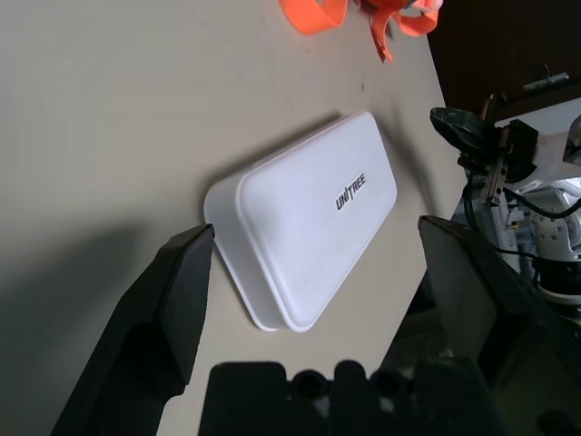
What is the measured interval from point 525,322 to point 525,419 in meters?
0.019

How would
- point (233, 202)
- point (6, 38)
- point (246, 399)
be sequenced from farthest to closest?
point (233, 202)
point (6, 38)
point (246, 399)

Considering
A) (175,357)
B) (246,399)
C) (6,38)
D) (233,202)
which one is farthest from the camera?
(233,202)

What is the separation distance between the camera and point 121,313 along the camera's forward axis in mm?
79

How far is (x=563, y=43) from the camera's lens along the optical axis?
70.72 inches

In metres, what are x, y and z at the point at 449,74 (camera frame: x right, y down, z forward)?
(0.934, -0.864, 2.108)

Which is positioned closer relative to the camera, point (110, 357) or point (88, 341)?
point (110, 357)

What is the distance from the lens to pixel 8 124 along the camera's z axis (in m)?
0.116

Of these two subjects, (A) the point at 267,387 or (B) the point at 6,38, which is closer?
(A) the point at 267,387

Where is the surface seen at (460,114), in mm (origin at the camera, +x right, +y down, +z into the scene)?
(185, -116, 392)

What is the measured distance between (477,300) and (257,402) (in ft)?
0.183

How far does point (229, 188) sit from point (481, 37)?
2.309 metres

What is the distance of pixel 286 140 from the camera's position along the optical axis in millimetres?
248

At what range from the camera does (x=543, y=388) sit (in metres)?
0.067

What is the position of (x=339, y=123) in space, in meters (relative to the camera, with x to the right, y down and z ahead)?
(0.035, -0.071, 0.261)

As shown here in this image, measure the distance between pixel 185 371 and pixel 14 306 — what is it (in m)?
0.064

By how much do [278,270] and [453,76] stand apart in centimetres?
232.1

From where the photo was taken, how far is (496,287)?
0.079 meters

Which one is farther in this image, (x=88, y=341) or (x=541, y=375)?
(x=88, y=341)

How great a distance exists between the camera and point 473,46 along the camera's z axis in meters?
1.993

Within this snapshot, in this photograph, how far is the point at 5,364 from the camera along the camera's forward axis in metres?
0.108

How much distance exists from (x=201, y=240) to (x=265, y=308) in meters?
0.083

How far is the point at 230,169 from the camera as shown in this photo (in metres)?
0.199
